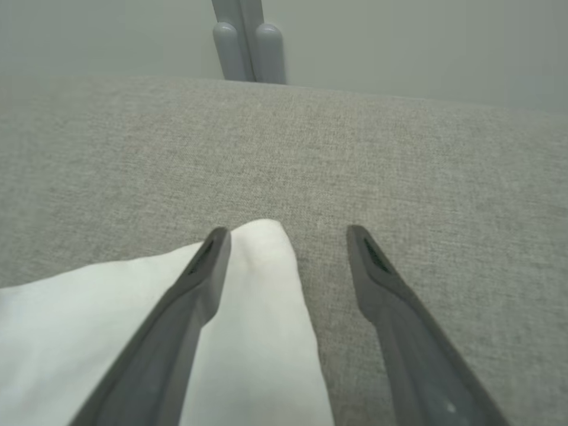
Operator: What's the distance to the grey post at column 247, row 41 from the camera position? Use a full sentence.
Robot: The grey post at column 247, row 41 appears at a camera distance of 43 cm.
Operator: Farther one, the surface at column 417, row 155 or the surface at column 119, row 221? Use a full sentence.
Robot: As for the surface at column 417, row 155 and the surface at column 119, row 221, the farther away is the surface at column 417, row 155.
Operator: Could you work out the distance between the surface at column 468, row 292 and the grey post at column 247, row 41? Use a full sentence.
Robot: The straight-line distance between the surface at column 468, row 292 and the grey post at column 247, row 41 is 44 cm.
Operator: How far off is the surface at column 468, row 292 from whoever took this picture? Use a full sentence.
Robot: Looking through the camera, the surface at column 468, row 292 is about 11 cm away.
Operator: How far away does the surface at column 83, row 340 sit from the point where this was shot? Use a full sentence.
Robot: Looking through the camera, the surface at column 83, row 340 is about 11 cm away.
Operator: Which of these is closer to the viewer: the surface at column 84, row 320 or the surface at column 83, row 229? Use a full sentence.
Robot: Checking the surface at column 84, row 320 against the surface at column 83, row 229, the one with less depth is the surface at column 84, row 320.
